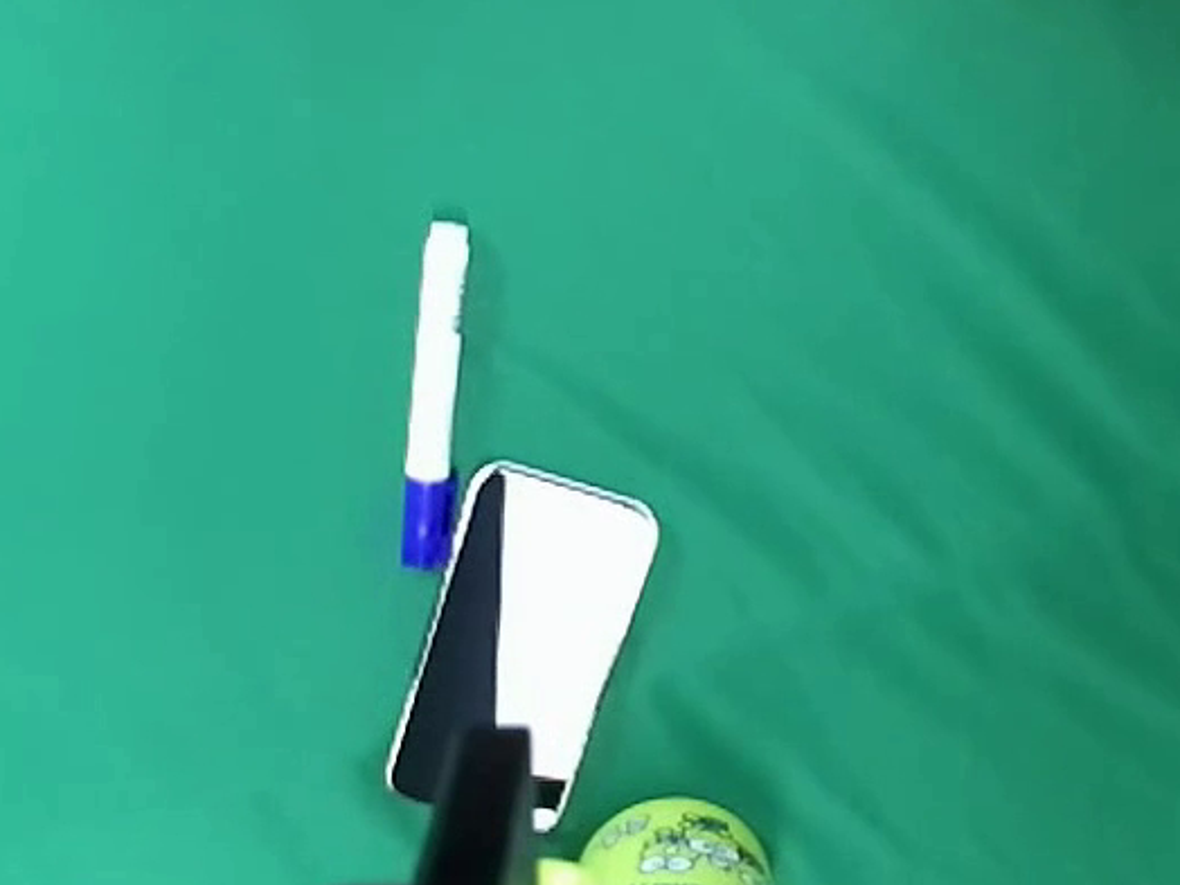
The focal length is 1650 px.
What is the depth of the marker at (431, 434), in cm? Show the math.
Actual span ≈ 13.1 cm
Edge pixels: (425, 568), (443, 221)
Apparent span = √((443 - 425)² + (568 - 221)²) = 347 px
Distance from the camera = focal length · actual span / apparent span = 1650 · 13.1 / 347 = 62.3 cm
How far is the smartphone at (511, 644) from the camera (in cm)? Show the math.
Actual span ≈ 7.3 cm
Edge pixels: (431, 621), (608, 673)
Apparent span = √((608 - 431)² + (673 - 621)²) = 184 px
Distance from the camera = focal length · actual span / apparent span = 1650 · 7.3 / 184 = 65.5 cm
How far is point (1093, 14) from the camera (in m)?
0.585
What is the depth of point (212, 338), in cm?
60.7
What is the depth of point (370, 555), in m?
0.642
